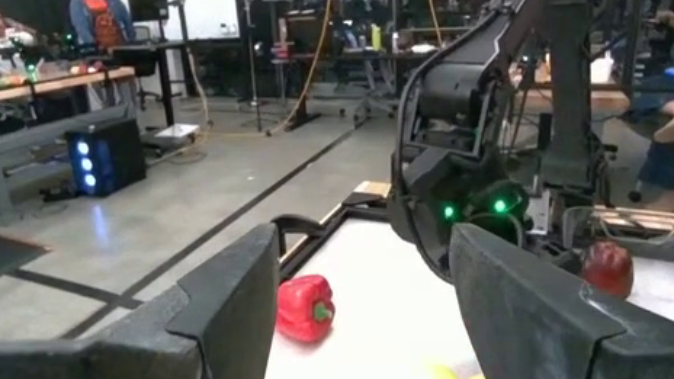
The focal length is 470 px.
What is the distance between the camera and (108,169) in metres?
3.169

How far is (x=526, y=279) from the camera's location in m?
0.078

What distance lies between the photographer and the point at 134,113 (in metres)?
3.439

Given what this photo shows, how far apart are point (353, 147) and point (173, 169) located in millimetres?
1475

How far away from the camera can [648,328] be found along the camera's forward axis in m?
0.063

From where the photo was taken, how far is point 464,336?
539 mm

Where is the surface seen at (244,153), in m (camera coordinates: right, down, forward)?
(-0.787, -0.311, 3.976)

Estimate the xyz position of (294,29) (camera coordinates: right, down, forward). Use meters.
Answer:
(-0.384, -1.425, 4.117)

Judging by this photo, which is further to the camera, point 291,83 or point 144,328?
point 291,83

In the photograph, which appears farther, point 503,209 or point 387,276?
point 387,276

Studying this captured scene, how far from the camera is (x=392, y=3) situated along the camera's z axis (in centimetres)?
413.5

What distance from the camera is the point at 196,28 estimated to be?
4.137m

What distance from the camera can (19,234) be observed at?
8.829 ft

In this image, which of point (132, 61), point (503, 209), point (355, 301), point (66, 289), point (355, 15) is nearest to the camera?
point (503, 209)

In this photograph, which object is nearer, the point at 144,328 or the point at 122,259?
the point at 144,328

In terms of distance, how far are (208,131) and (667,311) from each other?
177.54 inches

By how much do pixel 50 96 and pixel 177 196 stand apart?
1108mm

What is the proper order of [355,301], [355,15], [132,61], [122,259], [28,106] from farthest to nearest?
[355,15], [132,61], [28,106], [122,259], [355,301]

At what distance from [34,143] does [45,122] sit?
0.264m

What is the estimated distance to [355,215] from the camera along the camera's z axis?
84.0 cm

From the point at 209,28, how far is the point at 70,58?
1.243 m

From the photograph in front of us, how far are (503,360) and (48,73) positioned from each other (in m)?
3.610

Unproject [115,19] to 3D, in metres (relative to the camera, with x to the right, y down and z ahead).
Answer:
(-1.681, -1.288, 3.434)
